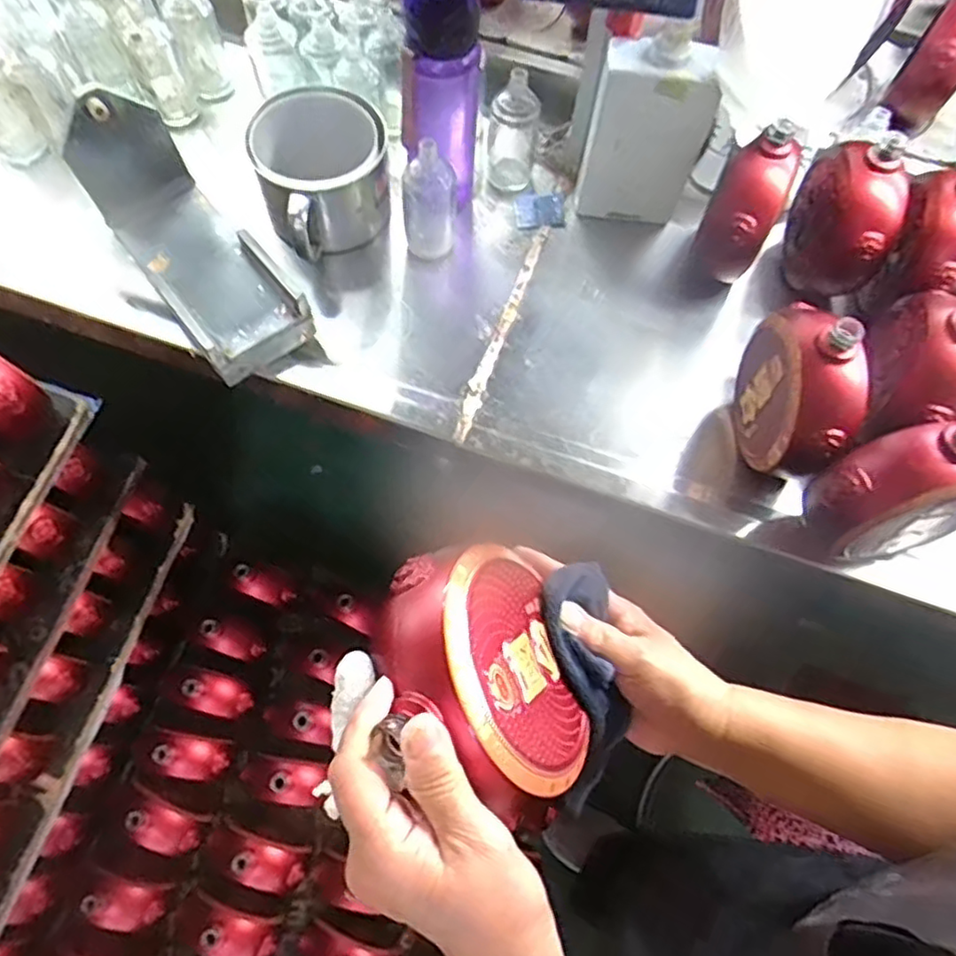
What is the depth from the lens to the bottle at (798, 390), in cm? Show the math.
Edge pixels: (798, 302), (800, 476)
True size across the line of sight ≈ 14.7 cm
Apparent size = √((800 − 798)² + (476 − 302)²) = 174 px
Focal length ≈ 660 px
Depth = focal length × true size ÷ apparent size = 660 × 14.7 ÷ 174 = 55.8 cm
